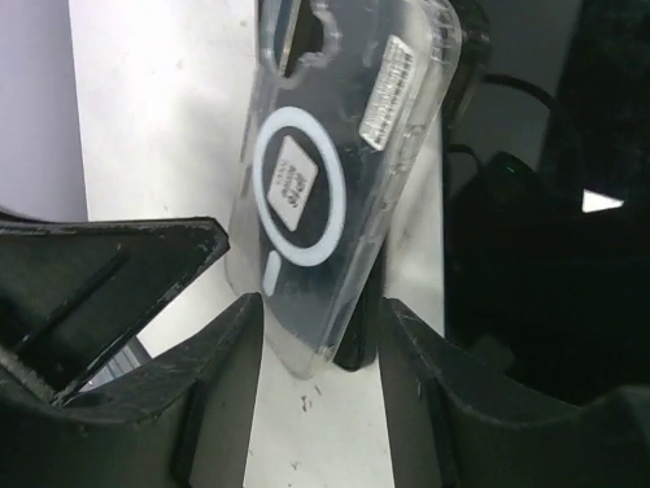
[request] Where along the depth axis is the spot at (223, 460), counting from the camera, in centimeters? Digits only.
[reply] 9.4
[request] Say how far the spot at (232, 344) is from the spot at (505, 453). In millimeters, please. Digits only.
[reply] 68
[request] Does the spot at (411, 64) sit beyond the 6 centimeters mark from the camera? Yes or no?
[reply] yes
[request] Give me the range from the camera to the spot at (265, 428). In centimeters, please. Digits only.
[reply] 28.0
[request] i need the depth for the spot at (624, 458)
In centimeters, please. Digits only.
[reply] 3.4
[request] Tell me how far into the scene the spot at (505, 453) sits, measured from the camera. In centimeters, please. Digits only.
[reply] 4.7
